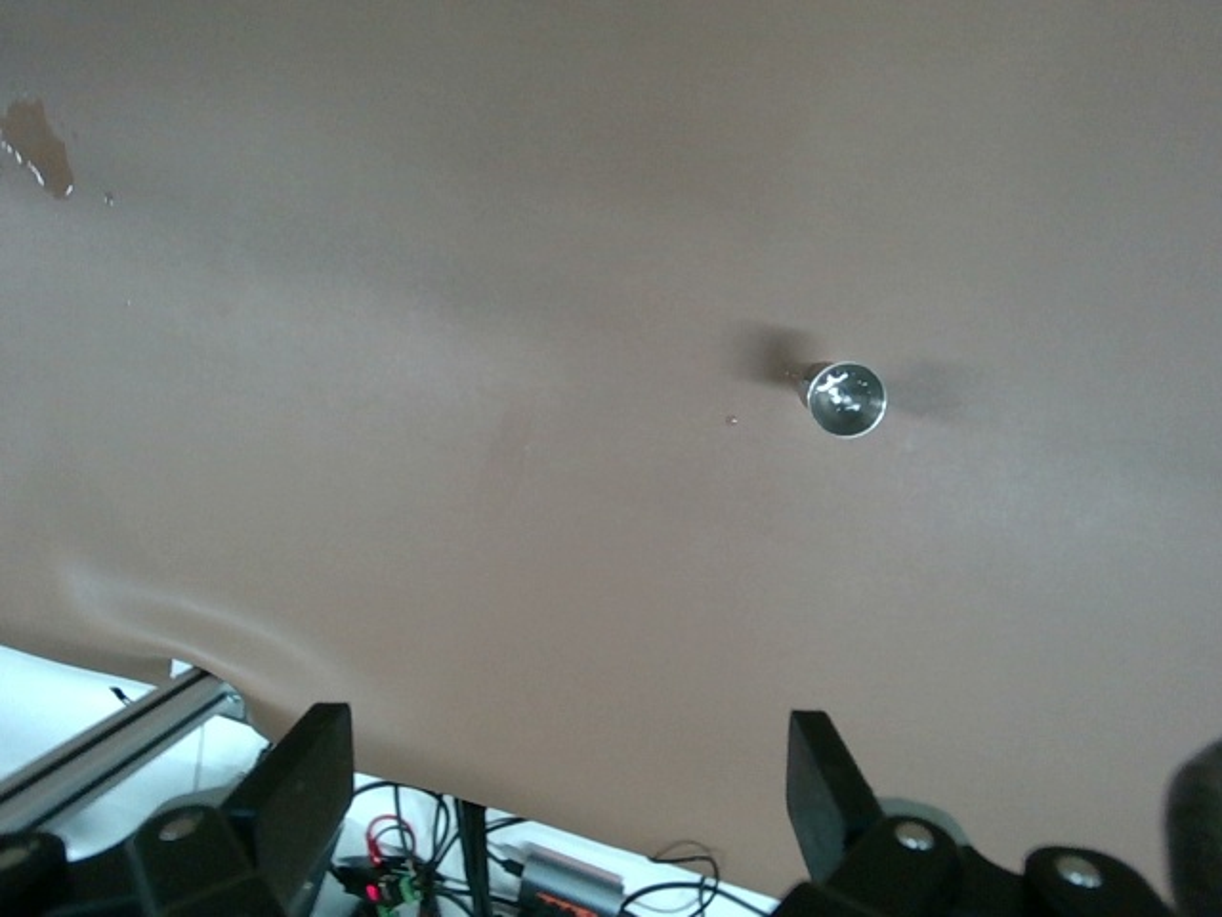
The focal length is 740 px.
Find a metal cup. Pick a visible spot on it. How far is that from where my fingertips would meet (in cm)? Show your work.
Where the fingertips would meet: at (570, 746), depth ≈ 16.4 cm
Metal cup: at (842, 392), depth ≈ 47.2 cm
Forward = object depth - fingertip depth = 47.2 - 16.4 = 30.8 cm
Right of the fingertips ≈ 15.4 cm
Down from the fingertips ≈ -10.9 cm
Straight-line distance = sqrt(forward^2 + right^2 + down^2) = sqrt(30.8^2 + 15.4^2 + (-10.9)^2) = 36.1 cm
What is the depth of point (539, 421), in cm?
62.4
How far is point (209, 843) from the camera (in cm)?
10.1
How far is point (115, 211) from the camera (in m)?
0.653
